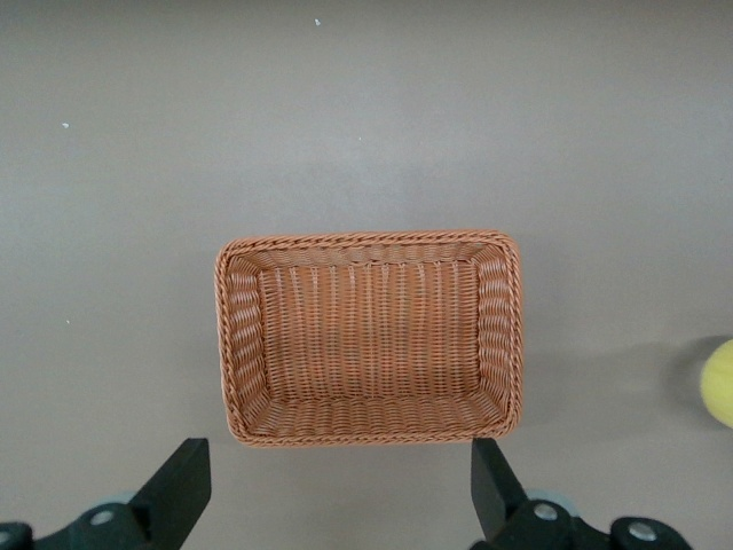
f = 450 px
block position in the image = Not in the image
